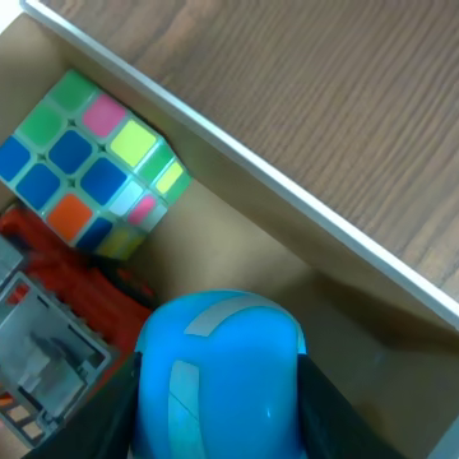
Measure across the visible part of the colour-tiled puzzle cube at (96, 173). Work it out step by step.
Real size ≈ 6.9 cm
Opposite edges: (30, 115), (155, 225)
Size in pixels = √((155 - 30)² + (225 - 115)²) = 167 px
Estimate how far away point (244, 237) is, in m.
0.21
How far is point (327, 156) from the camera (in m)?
0.21
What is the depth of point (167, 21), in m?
0.24
